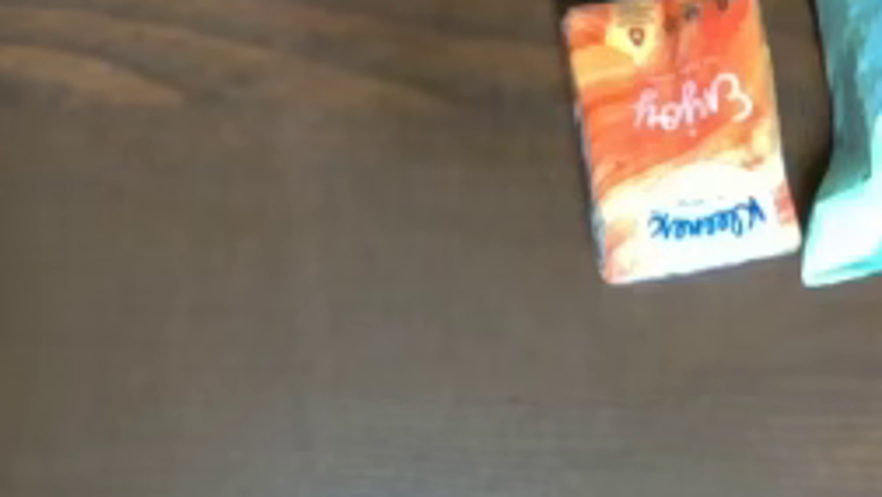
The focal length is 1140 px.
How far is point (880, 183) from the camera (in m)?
0.289
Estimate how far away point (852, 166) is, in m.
0.295
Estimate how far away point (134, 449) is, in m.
0.320
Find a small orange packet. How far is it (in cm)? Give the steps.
Pixel: (663, 43)
Opposite edges: (586, 144), (776, 112)
Apparent size = √((776 − 586)² + (144 − 112)²) = 193 px
Physical size ≈ 4.9 cm
Distance = focal length × physical size ÷ apparent size = 1140 × 4.9 ÷ 193 = 28.9 cm
